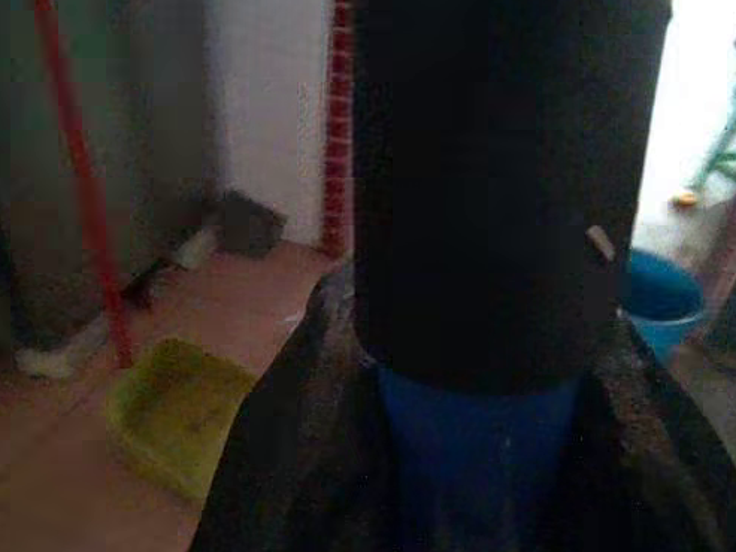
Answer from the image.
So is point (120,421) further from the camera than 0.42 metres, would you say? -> Yes
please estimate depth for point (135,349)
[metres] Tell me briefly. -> From the viewpoint of this photo, point (135,349) is 1.196 metres away.
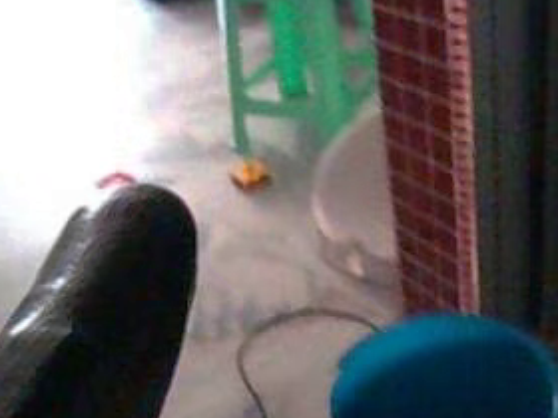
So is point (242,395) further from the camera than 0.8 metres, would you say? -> Yes
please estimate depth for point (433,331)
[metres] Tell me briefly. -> From the viewpoint of this photo, point (433,331) is 0.942 metres away.
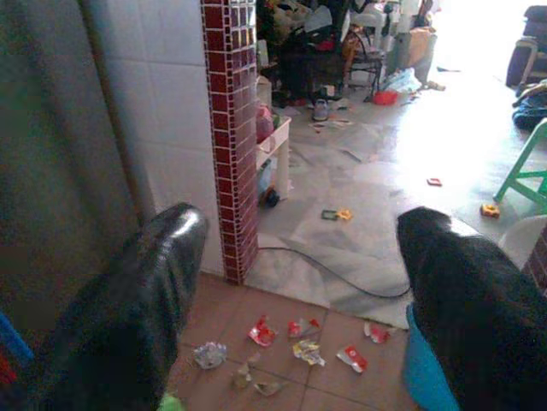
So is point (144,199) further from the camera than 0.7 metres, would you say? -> Yes
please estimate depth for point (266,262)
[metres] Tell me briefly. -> From the viewpoint of this photo, point (266,262) is 1.260 metres away.
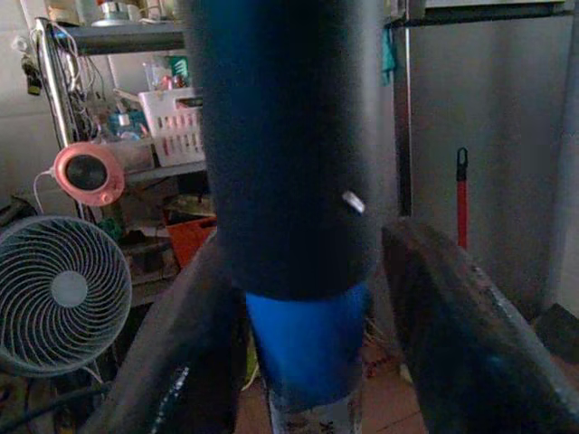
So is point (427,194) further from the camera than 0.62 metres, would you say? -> Yes
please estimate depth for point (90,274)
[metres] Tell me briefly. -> From the viewpoint of this photo, point (90,274) is 0.672 metres away.
